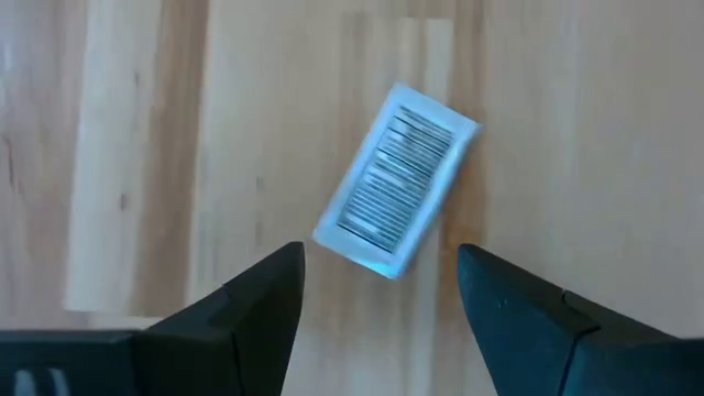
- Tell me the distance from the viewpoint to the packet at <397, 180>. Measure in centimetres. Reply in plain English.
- The camera depth at the packet at <397, 180> is 12.5 cm.
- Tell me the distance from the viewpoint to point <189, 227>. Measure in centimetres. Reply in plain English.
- The camera depth at point <189, 227> is 12.4 cm.
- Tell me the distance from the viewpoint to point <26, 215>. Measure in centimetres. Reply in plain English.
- The camera depth at point <26, 215> is 12.4 cm.
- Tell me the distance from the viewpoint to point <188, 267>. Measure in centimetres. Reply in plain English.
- The camera depth at point <188, 267> is 12.4 cm.
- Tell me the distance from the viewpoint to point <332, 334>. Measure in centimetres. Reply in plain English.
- The camera depth at point <332, 334> is 12.3 cm.
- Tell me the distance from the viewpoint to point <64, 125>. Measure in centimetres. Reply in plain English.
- The camera depth at point <64, 125> is 12.5 cm.
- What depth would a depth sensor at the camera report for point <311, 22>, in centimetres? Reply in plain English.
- The distance from the camera to point <311, 22> is 12.8 cm.
